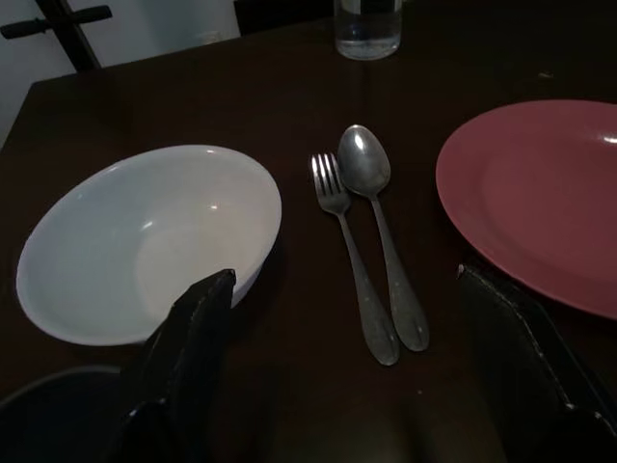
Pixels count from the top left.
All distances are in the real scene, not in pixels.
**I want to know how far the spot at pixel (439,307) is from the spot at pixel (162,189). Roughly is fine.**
21cm

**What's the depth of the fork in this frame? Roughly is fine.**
27cm

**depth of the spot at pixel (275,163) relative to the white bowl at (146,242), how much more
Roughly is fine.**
6cm

